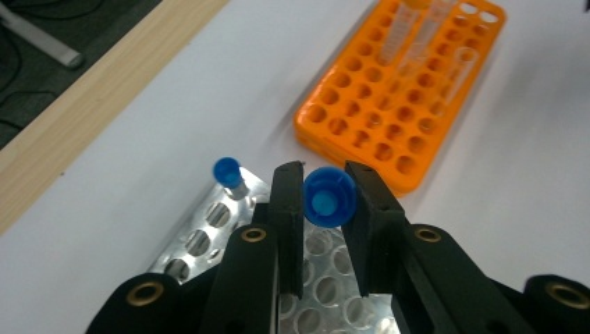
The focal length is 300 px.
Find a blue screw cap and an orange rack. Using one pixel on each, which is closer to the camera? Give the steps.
Blue screw cap: at (329, 184), depth ~ 9.1 cm
Orange rack: at (376, 114), depth ~ 27.6 cm
Comparison: 9.1 < 27.6
Answer: blue screw cap
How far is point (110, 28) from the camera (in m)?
1.254
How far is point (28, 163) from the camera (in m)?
0.333
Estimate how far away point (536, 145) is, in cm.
31.8
